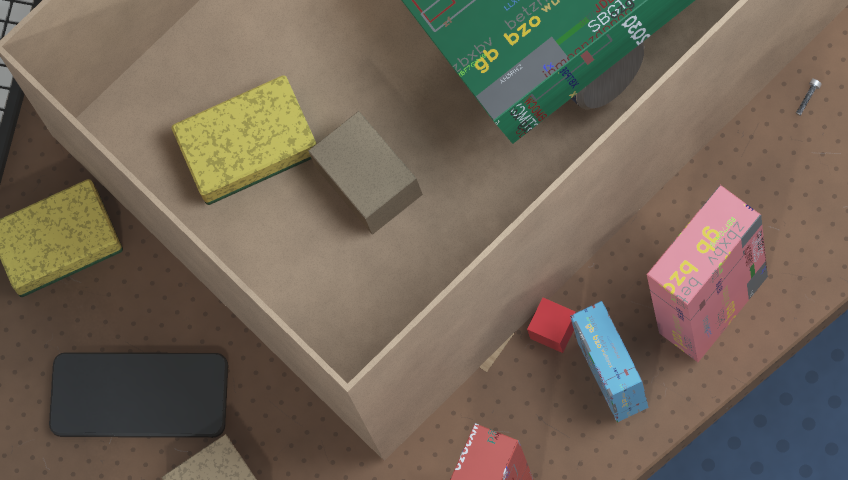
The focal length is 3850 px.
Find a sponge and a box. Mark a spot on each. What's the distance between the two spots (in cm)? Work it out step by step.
Sponge: at (56, 238), depth ≈ 314.6 cm
Box: at (708, 273), depth ≈ 292.6 cm
Difference across the image ≈ 51.8 cm
Depth difference = 314.6 − 292.6 = 22.0 cm
Distance = √(difference across the image² + depth difference²) = √(51.8² + 22.0²) = 56.3 cm
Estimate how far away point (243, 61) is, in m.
3.200
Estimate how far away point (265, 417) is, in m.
3.112
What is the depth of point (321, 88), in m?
3.185
